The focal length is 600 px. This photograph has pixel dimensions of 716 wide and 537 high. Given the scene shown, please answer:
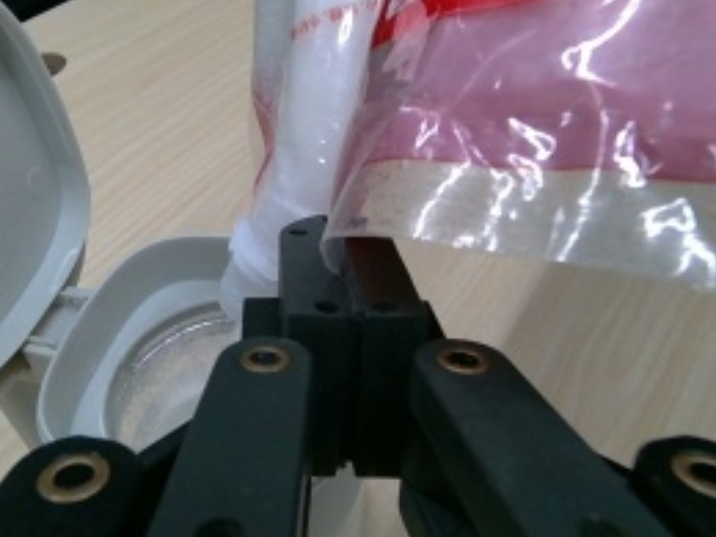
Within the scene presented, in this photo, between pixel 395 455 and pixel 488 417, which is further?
pixel 395 455

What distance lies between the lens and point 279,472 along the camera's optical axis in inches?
2.28

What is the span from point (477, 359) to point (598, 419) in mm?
187

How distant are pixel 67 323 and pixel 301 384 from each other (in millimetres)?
98

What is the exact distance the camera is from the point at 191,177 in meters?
0.346

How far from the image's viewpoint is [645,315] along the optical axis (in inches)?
11.07

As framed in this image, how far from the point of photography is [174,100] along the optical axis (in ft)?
1.328

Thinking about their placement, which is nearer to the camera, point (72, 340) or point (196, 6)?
point (72, 340)

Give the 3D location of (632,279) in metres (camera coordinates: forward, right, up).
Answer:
(0.296, 0.127, -0.005)

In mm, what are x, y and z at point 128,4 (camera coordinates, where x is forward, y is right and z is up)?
(522, -210, 242)

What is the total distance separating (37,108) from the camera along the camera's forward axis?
0.140m

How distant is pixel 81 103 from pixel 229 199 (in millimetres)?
163

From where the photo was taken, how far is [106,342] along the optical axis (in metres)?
0.151

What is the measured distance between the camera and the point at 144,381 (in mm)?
164

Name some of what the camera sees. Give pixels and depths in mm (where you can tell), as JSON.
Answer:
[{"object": "bag", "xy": [604, 106]}, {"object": "container", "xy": [122, 364], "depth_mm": 155}]

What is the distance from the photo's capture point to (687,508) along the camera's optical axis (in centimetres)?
6.0

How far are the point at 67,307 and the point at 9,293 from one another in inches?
0.57

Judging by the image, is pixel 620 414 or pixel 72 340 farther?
pixel 620 414
